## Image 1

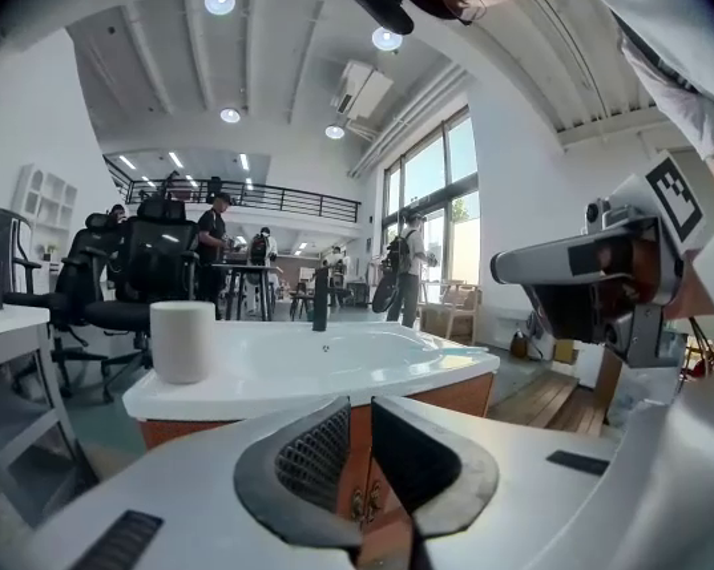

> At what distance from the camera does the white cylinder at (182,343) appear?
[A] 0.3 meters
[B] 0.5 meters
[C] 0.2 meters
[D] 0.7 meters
[C]
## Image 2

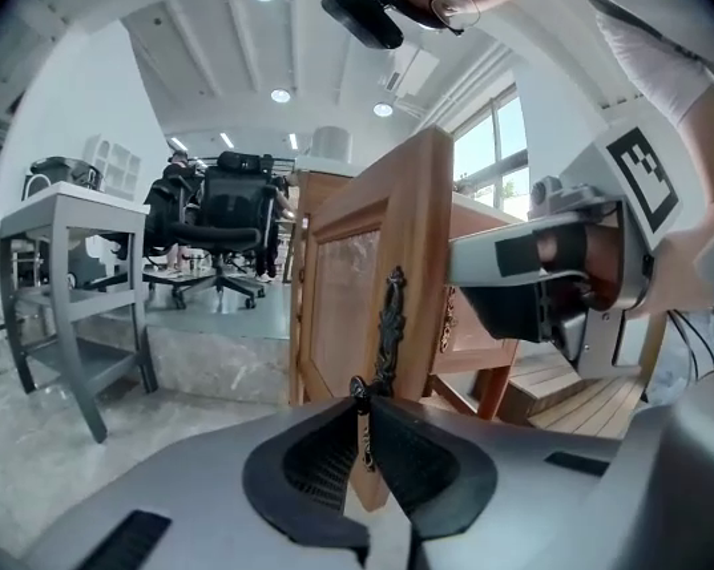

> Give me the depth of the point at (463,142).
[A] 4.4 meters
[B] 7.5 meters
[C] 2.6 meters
[A]
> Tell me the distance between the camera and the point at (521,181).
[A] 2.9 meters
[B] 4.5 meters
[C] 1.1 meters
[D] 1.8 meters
[A]
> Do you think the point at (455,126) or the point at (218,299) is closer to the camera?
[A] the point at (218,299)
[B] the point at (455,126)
[A]
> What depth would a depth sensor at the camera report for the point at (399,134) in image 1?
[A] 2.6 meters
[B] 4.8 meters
[B]
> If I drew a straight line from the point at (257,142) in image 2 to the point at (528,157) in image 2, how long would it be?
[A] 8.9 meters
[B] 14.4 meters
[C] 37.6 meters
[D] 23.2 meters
[A]
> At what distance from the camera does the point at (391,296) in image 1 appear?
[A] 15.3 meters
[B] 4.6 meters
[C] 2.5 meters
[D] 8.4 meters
[C]
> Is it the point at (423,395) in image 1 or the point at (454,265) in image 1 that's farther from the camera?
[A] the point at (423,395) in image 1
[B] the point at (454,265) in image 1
[B]
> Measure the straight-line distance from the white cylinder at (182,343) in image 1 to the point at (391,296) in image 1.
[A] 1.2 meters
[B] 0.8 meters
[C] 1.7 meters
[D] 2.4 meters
[D]
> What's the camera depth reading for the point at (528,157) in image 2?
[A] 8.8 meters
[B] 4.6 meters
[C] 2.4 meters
[C]
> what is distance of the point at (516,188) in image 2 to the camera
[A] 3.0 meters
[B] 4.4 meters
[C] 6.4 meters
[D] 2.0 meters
[A]
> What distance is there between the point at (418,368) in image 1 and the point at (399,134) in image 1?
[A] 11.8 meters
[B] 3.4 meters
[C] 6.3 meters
[C]
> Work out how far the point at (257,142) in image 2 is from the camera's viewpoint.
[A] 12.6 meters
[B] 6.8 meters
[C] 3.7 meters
[B]
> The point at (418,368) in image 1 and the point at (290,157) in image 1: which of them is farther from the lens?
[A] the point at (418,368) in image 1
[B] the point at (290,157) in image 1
[B]
